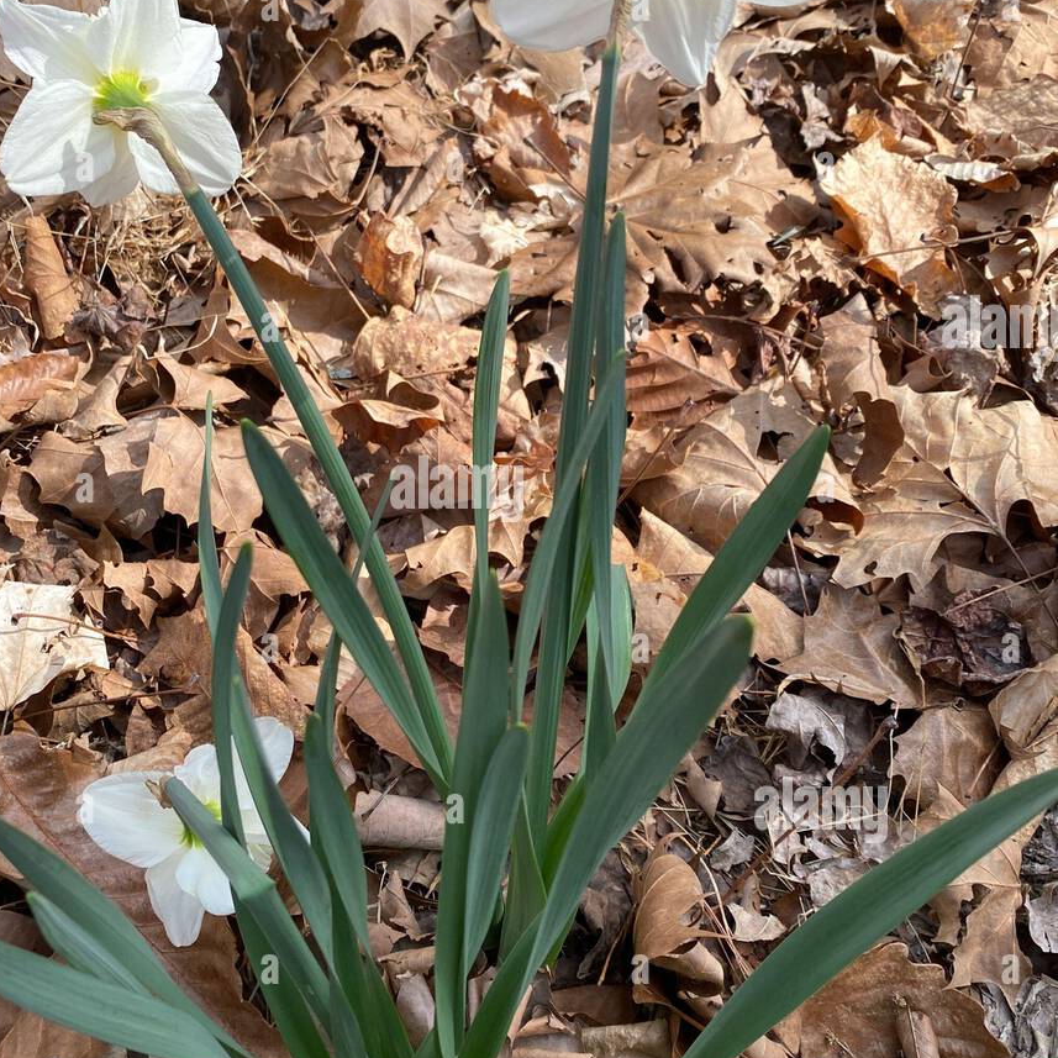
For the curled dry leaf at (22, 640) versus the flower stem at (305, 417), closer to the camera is the flower stem.
